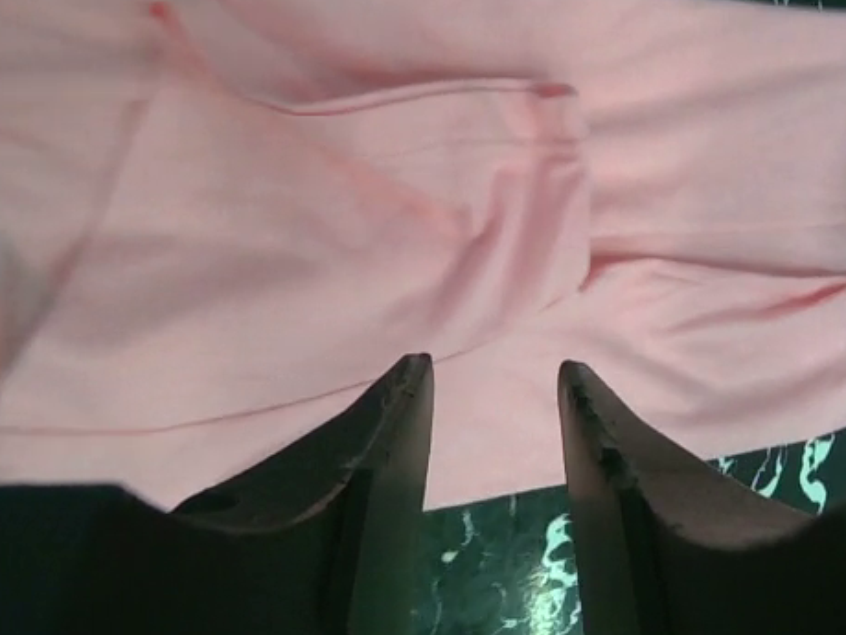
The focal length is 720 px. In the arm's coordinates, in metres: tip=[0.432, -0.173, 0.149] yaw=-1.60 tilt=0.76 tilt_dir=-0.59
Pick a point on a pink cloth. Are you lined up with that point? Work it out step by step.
Pink cloth: at (238, 159)
Where the gripper would land if it went straight down: (344, 261)
Error right in the image ≈ -0.034 m
Error up in the image ≈ 0.037 m
Image right, in the arm's axes = (cos(yaw), sin(yaw)) = (cos(-1.60), sin(-1.60)) = (-0.029, -1.000)
Image up, in the arm's axes = (-sin(yaw), cos(yaw)) = (1.000, -0.029)
Move = error right × image right + error up × image up = -0.034 × (-0.029, -1.000) + 0.037 × (1.000, -0.029) = (0.038, 0.033) m
Target = tip + move = (0.432, -0.173) + (0.038, 0.033) = (0.470, -0.140) m
Length of the move = √(0.038² + 0.033²) = 0.050 m
Lined up (within 0.02 m)? 0.050 ≥ 0.02, so no
